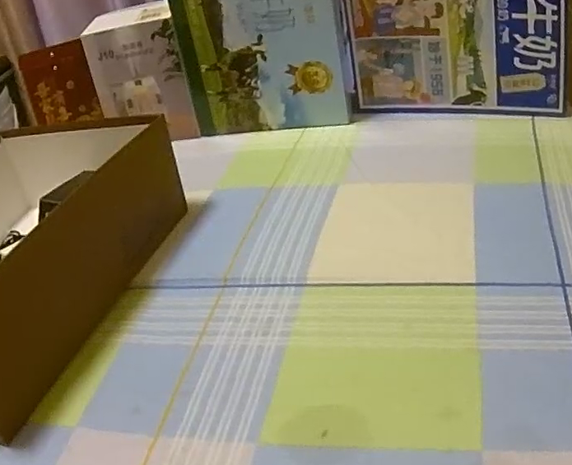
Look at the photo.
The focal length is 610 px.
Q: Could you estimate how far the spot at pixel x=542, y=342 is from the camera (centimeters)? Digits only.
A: 42.5
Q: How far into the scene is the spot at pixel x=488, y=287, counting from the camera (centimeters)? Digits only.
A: 48.7
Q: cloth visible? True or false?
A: True.
